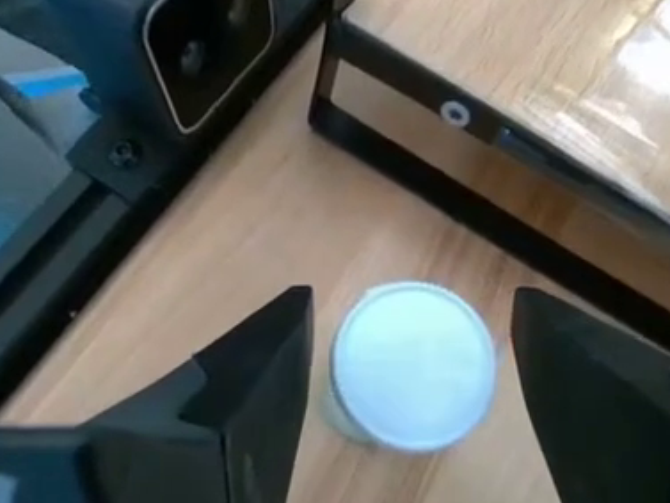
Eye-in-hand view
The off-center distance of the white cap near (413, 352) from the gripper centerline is 0.2cm to the left.
